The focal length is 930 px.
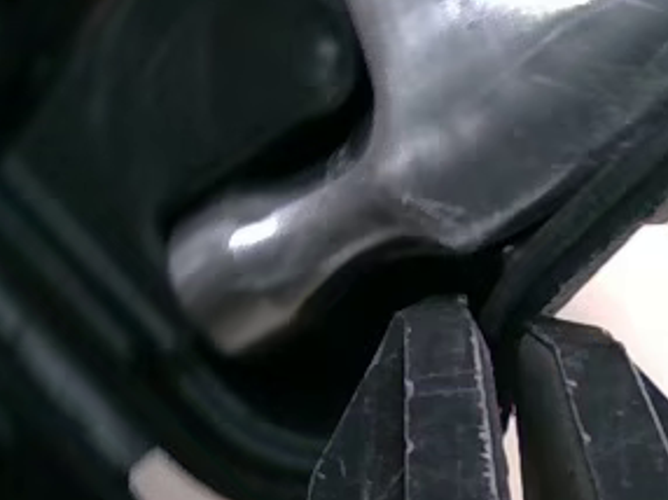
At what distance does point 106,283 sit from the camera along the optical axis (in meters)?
0.144

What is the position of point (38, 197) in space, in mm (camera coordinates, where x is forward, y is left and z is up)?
(149, 45, 8)

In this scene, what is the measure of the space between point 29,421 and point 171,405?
0.067 ft

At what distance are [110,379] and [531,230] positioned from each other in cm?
6.8

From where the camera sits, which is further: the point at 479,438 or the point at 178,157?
the point at 178,157

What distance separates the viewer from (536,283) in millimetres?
104

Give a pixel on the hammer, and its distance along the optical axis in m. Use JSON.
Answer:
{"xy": [463, 148], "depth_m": 0.105}

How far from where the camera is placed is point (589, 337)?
0.305 feet

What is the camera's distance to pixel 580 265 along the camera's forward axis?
4.10 inches

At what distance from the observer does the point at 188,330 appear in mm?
139

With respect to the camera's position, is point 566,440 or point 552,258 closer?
point 566,440

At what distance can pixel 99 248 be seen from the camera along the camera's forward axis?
0.146 metres

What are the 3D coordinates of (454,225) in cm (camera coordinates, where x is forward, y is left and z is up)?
(10.8, -1.4, 0.3)

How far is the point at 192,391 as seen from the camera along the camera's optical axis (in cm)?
13.8

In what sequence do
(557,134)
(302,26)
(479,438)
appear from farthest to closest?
1. (302,26)
2. (557,134)
3. (479,438)

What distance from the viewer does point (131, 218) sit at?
14.5 centimetres

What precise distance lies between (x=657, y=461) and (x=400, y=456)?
20 millimetres
